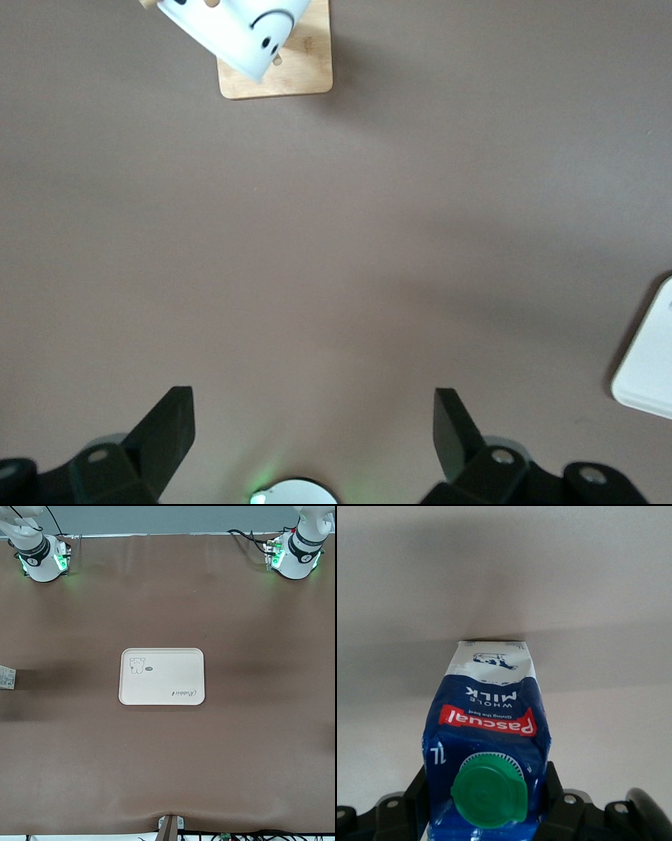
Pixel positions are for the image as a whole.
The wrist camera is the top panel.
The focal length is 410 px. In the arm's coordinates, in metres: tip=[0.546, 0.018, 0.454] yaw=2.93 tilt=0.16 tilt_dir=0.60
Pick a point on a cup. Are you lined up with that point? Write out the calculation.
Cup: at (238, 32)
Where the gripper would land: (367, 234)
Gap right in the picture ≈ -0.090 m
Gap up in the picture ≈ 0.207 m
Picture right, in the arm's axes = (cos(yaw), sin(yaw)) = (cos(2.93), sin(2.93)) = (-0.978, 0.210)
Picture up, in the arm's axes = (-sin(yaw), cos(yaw)) = (-0.210, -0.978)
Move = gap right * picture right + gap up * picture up = -0.090 * (-0.978, 0.210) + 0.207 * (-0.210, -0.978) = (0.045, -0.221) m
New position = tip + move = (0.546, 0.018) + (0.045, -0.221) = (0.591, -0.203) m
Distance to move = sqrt(0.045^2 + (-0.221)^2) = 0.226 m
Lined up (within 0.02 m)? 0.226 >= 0.02, so no
